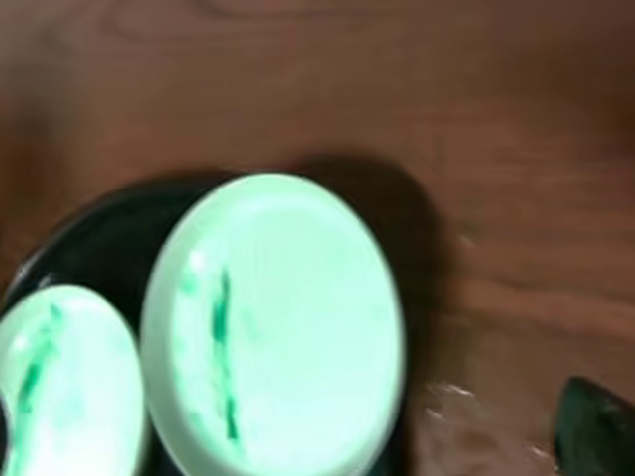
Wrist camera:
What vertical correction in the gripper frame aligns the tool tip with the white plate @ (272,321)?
Move 12.3 cm down.
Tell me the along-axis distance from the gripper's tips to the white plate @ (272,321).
About 21.1 cm, forward only.
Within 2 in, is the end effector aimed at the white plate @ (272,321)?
Nope.
